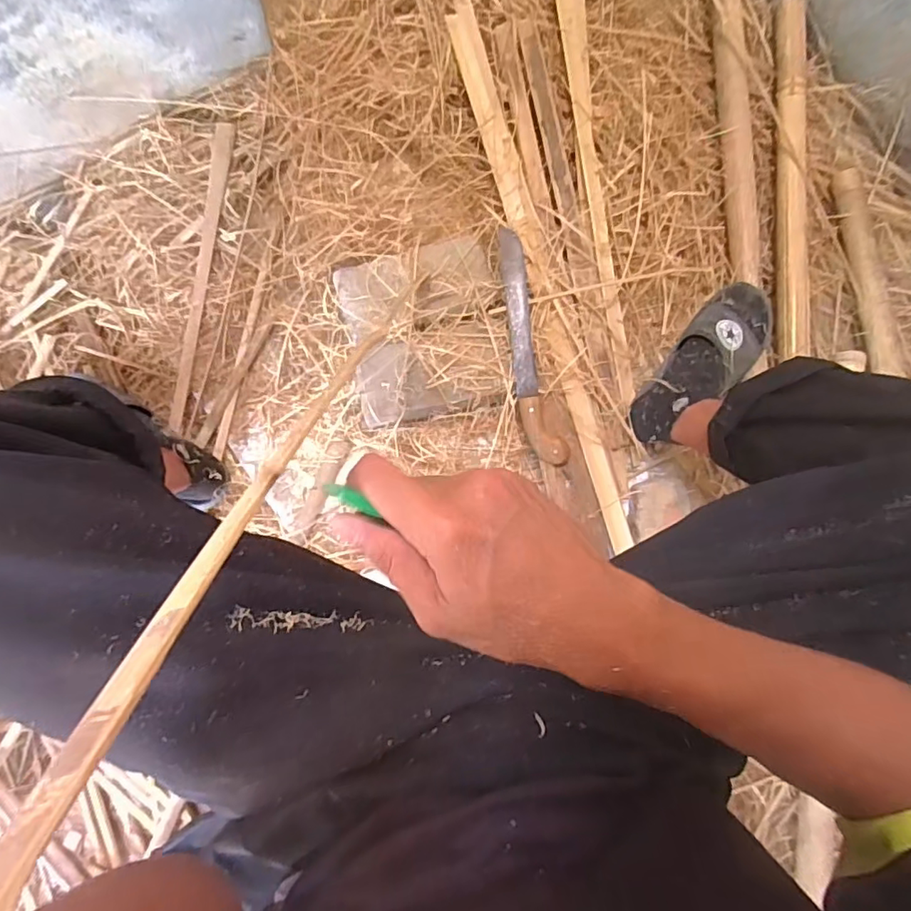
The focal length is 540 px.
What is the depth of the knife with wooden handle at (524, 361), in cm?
73.3
